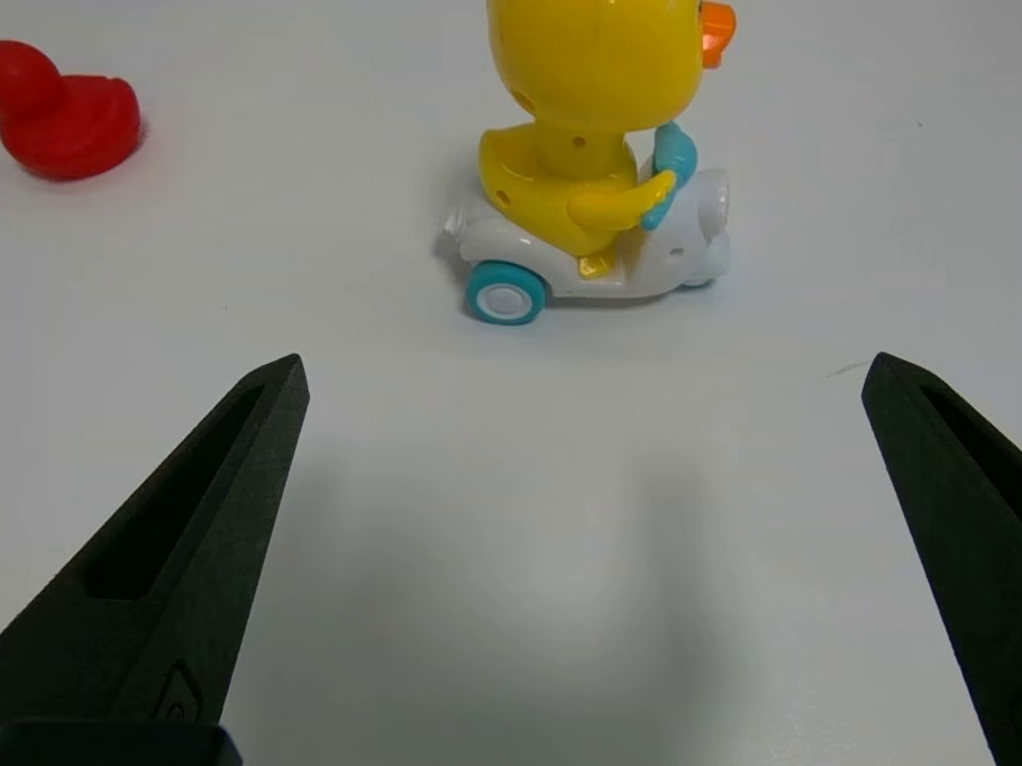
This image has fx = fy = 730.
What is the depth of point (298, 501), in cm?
20.7
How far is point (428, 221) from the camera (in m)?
0.263
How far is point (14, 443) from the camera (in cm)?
21.6
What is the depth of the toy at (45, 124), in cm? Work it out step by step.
Real size ≈ 3.7 cm
Endpoints: (29, 170), (64, 76)
Size in pixels = √((64 - 29)² + (170 - 76)²) = 100 px
Distance from the camera = focal length · real size / size in pixels = 730 · 3.7 / 100 = 27.0 cm
